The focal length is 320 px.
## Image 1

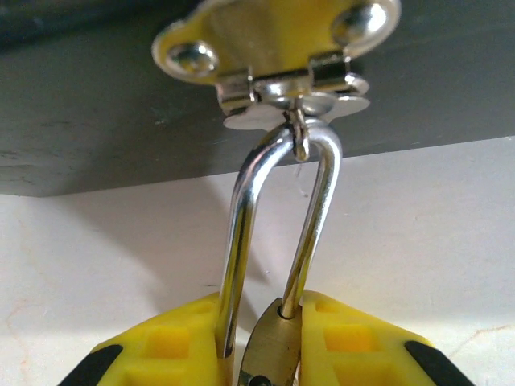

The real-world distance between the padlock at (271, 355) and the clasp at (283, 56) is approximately 68 mm.
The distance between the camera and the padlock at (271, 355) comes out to 77 mm.
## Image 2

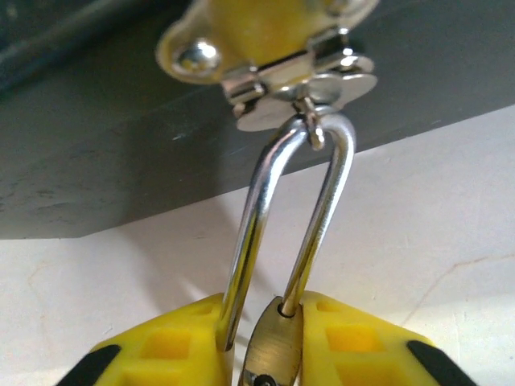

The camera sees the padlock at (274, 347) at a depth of 77 mm.
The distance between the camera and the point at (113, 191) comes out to 87 mm.
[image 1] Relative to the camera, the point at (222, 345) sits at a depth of 70 mm.
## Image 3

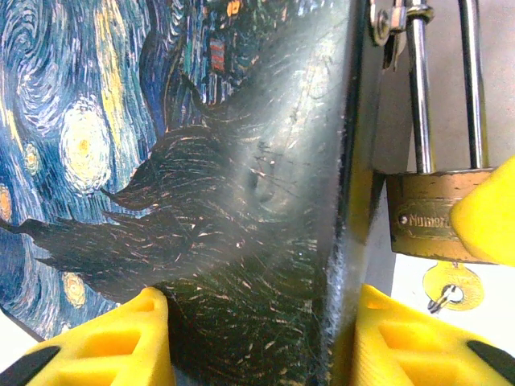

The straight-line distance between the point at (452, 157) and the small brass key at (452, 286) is 50 mm.
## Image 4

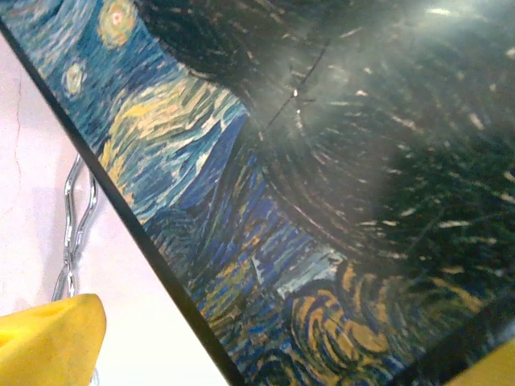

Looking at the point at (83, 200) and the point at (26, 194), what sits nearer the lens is the point at (83, 200).
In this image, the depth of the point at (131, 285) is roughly 196 mm.
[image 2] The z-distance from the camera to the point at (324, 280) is 103 mm.
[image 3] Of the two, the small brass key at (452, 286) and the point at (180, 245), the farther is the small brass key at (452, 286).
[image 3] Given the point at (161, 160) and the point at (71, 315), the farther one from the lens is the point at (71, 315).
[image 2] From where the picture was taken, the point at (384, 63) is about 51 mm away.
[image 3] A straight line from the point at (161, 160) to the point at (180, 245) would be 23 mm long.
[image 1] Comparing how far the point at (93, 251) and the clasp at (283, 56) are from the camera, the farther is the point at (93, 251).
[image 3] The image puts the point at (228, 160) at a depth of 71 mm.
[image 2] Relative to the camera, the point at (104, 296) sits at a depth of 129 mm.
